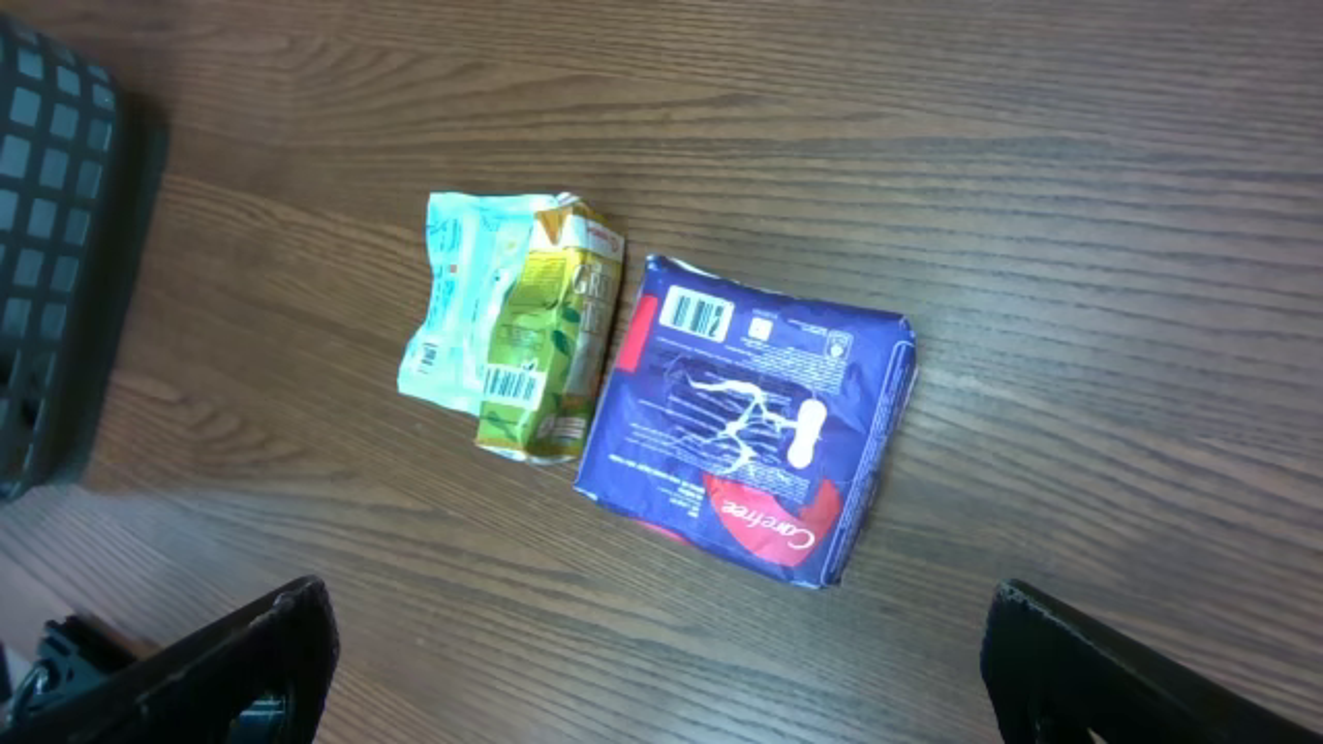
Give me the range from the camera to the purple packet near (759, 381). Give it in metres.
0.290 m
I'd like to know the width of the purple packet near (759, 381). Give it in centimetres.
12.5 cm
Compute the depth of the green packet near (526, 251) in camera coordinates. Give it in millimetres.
379 mm
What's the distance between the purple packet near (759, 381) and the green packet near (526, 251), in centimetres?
16.4 cm
